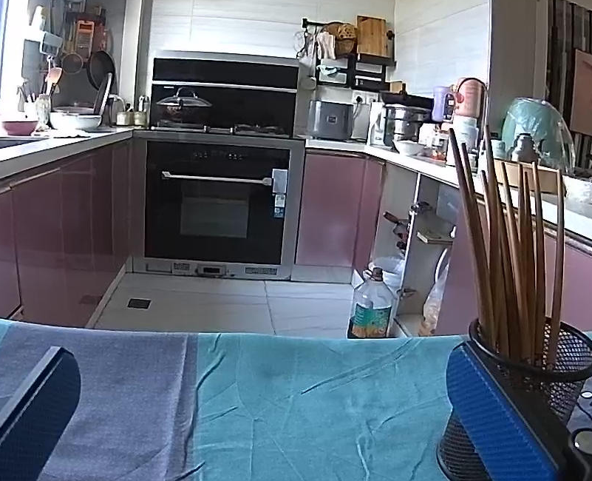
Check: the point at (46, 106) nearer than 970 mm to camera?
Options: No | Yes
No
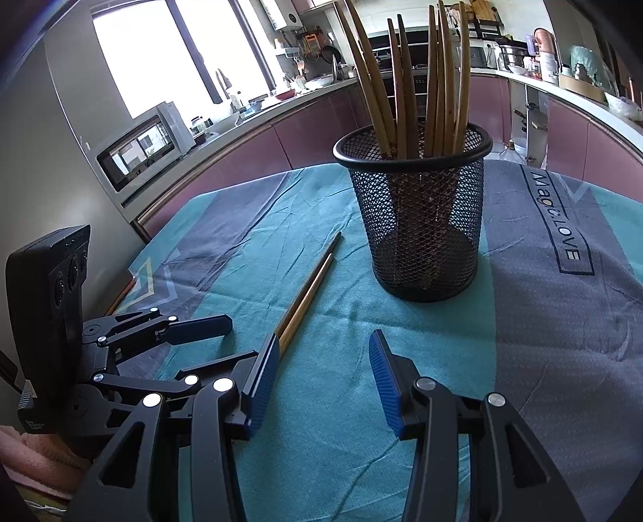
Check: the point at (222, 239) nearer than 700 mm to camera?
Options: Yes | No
Yes
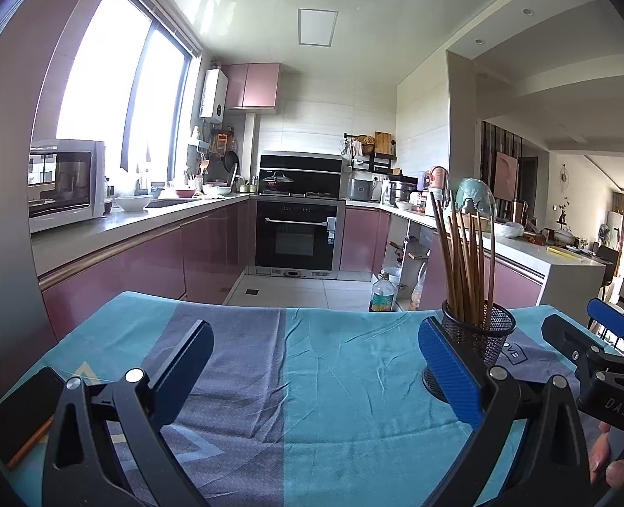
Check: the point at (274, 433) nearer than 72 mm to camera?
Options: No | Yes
No
